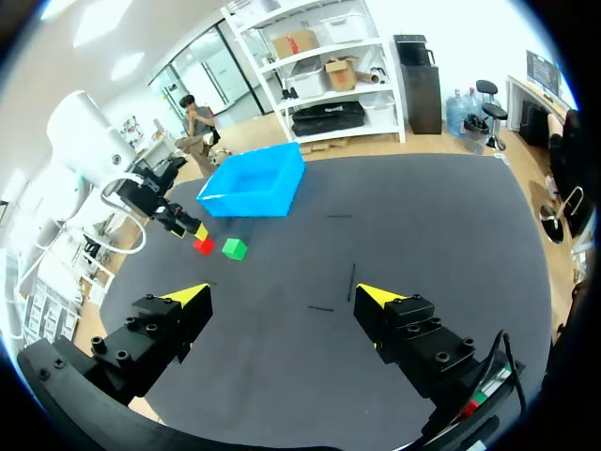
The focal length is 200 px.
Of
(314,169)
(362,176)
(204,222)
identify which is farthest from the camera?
(204,222)

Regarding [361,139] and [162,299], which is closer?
[162,299]

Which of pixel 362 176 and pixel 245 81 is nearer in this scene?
pixel 362 176

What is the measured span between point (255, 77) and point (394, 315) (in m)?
3.94

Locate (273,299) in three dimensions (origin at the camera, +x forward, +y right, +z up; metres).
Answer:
(0.287, -0.025, -0.123)

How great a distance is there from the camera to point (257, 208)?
0.39 metres

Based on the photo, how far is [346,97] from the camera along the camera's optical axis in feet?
5.59

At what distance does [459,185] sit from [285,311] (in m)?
0.38

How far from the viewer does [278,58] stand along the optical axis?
1290 millimetres

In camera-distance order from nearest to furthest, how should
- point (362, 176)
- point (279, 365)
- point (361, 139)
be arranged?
point (279, 365)
point (362, 176)
point (361, 139)

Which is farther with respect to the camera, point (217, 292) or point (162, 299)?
point (217, 292)

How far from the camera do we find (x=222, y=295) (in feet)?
1.07

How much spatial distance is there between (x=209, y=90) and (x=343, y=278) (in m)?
4.36

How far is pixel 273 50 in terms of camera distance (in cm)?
125.0

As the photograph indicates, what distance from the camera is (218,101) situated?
3.39 m

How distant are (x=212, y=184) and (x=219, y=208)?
0.260ft

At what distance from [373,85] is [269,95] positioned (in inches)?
36.36

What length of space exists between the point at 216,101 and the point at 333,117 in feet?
9.86

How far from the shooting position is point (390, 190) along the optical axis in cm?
33.6

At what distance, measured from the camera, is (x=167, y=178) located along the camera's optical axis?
305mm

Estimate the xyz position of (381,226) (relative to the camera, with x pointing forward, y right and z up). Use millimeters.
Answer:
(297, 148, -13)

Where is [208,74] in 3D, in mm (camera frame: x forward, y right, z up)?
(2937, -1628, 2874)

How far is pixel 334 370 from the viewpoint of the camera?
18.6 cm
